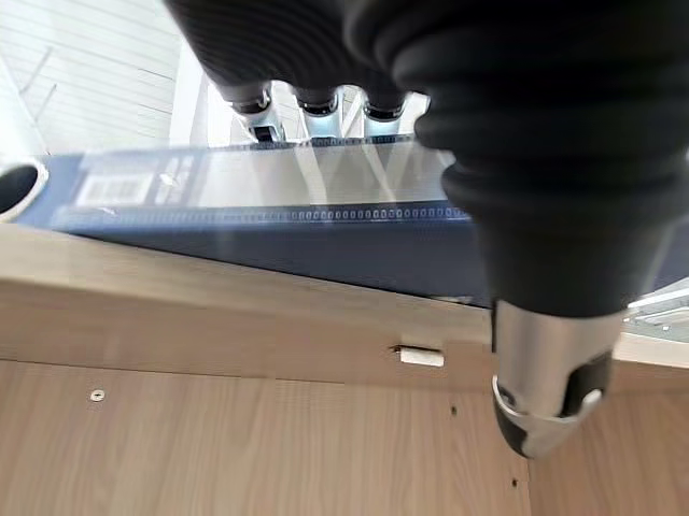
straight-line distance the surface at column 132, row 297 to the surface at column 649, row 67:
14.2 cm
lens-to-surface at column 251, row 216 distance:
11.9 cm
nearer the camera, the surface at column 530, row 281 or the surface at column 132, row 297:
The surface at column 530, row 281
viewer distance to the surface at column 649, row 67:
3.9 cm
